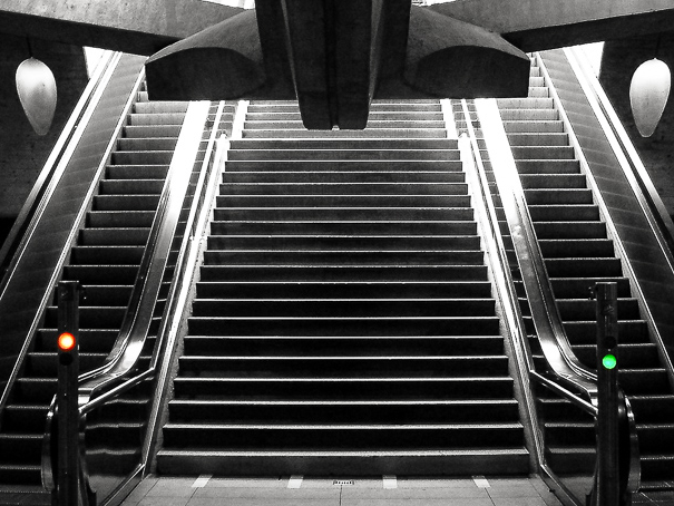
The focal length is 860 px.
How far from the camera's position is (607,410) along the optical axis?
189 inches

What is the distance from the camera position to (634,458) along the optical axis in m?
5.48

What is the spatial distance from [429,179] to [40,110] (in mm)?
4723

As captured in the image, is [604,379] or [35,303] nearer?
[604,379]

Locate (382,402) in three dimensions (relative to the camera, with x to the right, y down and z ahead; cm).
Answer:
(38, 125, 727)

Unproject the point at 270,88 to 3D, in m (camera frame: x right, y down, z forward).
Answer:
(-0.56, -1.37, 7.11)

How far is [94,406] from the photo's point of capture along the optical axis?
542 centimetres

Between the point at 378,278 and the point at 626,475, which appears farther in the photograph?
the point at 378,278

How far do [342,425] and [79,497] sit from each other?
2.66m

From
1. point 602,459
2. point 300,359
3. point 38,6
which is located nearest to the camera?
point 602,459

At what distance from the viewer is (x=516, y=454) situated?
22.0 feet

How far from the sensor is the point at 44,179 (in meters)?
9.09

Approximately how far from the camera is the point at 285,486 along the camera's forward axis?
6396 mm

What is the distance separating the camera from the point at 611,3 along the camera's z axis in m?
6.45

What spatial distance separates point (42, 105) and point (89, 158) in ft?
10.3

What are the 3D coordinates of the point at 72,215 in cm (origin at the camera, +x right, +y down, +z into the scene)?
(-288, -41, 936)

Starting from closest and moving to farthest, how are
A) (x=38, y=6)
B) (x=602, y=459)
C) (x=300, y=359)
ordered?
1. (x=602, y=459)
2. (x=38, y=6)
3. (x=300, y=359)

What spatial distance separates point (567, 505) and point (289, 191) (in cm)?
542

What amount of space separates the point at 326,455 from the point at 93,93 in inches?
272

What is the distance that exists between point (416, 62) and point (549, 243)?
124 inches

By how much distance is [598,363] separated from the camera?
15.9ft

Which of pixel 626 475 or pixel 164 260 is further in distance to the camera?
pixel 164 260

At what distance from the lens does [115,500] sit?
19.0 ft
